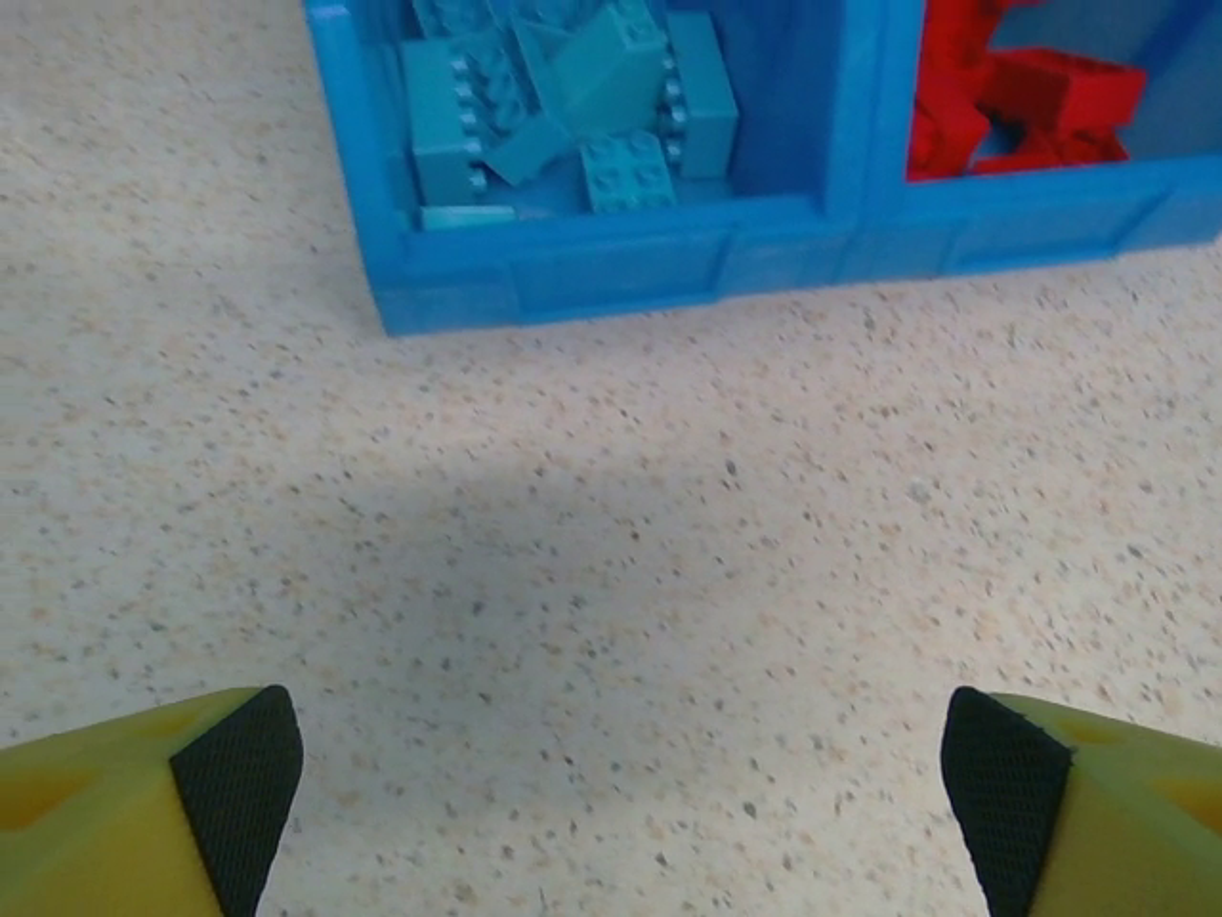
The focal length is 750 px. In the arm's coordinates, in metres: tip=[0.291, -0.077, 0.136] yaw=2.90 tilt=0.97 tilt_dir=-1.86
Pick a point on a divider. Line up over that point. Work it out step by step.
Divider: at (873, 96)
Where the gripper would land: (590, 801)
Error right in the picture ~ 0.074 m
Error up in the picture ~ 0.179 m
Picture right, in the arm's axes = (cos(yaw), sin(yaw)) = (cos(2.90), sin(2.90)) = (-0.971, 0.239)
Picture up, in the arm's axes = (-sin(yaw), cos(yaw)) = (-0.239, -0.971)
Move = error right * picture right + error up * picture up = 0.074 * (-0.971, 0.239) + 0.179 * (-0.239, -0.971) = (-0.115, -0.156) m
Goal = tip + move = (0.291, -0.077) + (-0.115, -0.156) = (0.176, -0.233) m
Length of the move = sqrt((-0.115)**2 + (-0.156)**2) = 0.194 m
Lined up before the move (within 0.02 m)? 0.194 >= 0.02, so no
